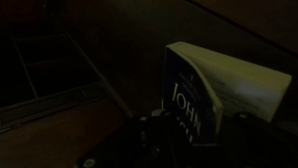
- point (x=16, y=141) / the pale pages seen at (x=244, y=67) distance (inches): 13.0
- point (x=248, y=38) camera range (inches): 5.4
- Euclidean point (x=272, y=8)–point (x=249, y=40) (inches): 1.0
